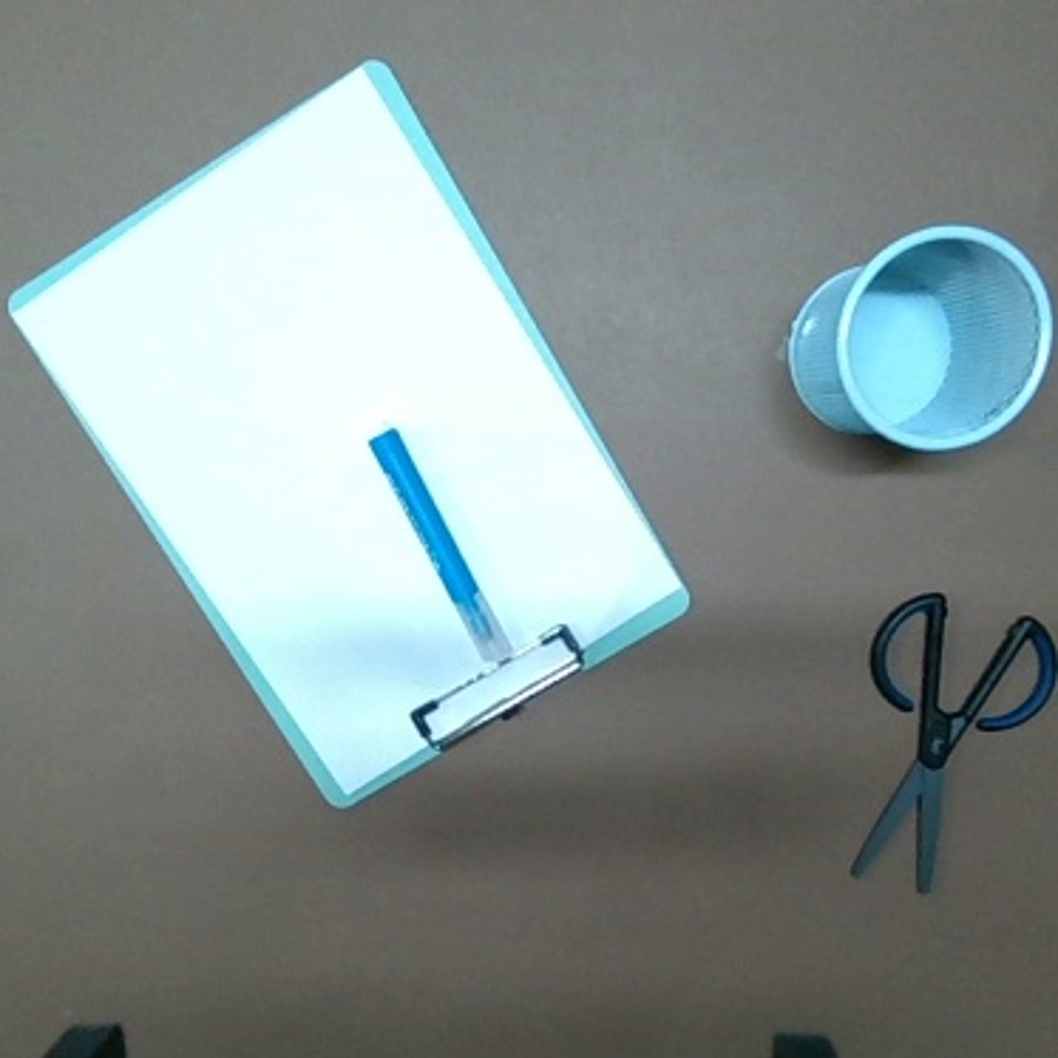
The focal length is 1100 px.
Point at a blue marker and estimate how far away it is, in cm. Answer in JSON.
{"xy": [390, 446], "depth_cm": 54.5}
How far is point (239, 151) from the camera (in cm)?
52.9
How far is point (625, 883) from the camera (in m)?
0.603
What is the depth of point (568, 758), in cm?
58.9
